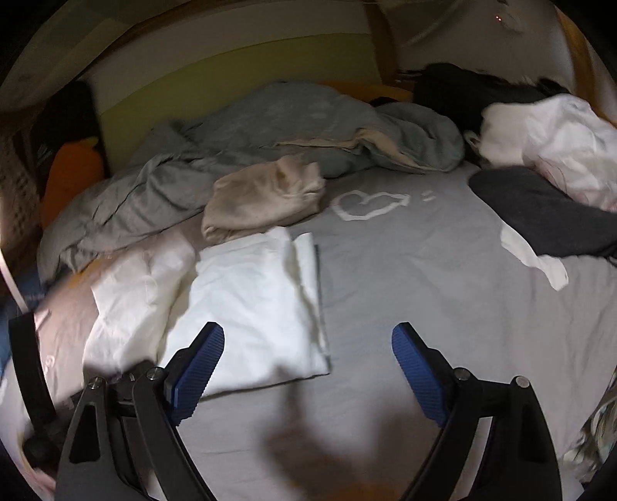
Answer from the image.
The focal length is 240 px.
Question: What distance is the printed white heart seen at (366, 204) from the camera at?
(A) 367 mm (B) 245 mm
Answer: A

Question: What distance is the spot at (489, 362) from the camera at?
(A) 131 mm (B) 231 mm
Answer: A

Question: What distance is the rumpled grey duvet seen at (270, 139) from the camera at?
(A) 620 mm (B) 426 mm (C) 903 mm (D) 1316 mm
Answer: A

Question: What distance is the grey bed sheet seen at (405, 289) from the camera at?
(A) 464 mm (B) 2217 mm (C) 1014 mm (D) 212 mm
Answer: D

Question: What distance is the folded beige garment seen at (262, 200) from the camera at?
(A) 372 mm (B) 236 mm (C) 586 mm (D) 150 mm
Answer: A

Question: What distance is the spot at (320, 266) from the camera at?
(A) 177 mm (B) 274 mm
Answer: B

